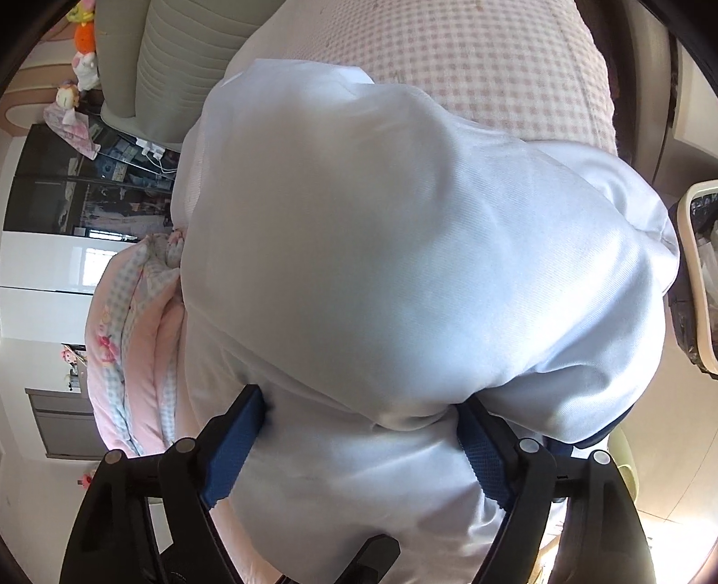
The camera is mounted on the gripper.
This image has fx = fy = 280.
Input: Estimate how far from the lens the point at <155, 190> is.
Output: 1462 millimetres.
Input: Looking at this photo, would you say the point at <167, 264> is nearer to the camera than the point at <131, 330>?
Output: No.
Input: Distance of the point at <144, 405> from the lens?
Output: 622 millimetres.
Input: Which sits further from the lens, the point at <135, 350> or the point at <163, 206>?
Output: The point at <163, 206>.
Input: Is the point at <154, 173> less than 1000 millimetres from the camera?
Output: No.
